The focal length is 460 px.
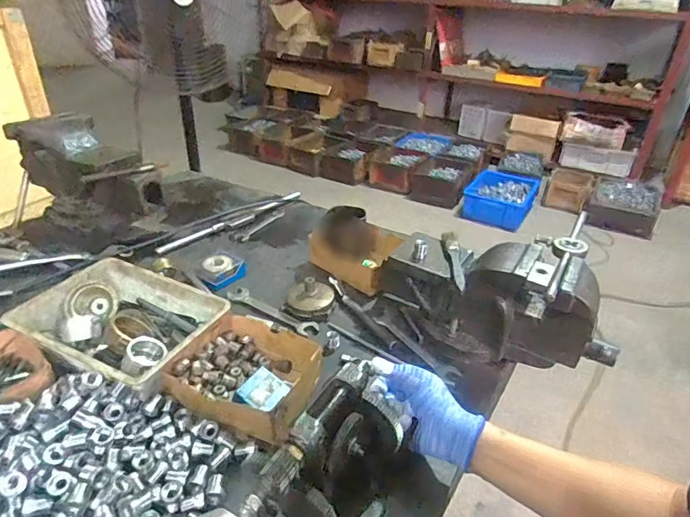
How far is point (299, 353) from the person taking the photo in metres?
0.627

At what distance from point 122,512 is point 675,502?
0.502 meters

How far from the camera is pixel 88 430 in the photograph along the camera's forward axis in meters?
0.502

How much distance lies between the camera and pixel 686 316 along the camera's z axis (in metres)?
1.793

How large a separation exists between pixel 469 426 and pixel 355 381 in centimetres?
15.3

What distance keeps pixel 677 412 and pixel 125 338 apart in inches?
62.17

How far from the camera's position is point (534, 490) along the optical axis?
43.9 centimetres

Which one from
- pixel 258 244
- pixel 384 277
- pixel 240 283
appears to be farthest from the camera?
pixel 258 244

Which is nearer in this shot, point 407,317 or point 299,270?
point 407,317

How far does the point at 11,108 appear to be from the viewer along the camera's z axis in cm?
185.1

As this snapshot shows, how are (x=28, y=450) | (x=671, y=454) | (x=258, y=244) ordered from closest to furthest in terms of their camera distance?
(x=28, y=450), (x=258, y=244), (x=671, y=454)

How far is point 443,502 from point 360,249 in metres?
0.464

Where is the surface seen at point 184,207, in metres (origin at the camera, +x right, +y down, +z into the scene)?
(-0.393, -0.128, 1.131)

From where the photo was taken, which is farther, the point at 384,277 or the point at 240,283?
the point at 240,283

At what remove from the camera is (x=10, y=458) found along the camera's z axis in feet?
1.549

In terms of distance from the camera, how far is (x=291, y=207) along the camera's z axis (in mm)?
1078

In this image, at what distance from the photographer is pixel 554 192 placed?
2625 millimetres

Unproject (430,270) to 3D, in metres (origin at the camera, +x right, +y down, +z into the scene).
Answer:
(0.124, 0.017, 0.665)

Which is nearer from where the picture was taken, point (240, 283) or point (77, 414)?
point (77, 414)

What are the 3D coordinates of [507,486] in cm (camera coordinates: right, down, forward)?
(15.9, 22.3, 45.2)

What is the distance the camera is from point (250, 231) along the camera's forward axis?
3.185ft

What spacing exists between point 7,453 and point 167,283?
0.277 metres

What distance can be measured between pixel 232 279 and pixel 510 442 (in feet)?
1.719
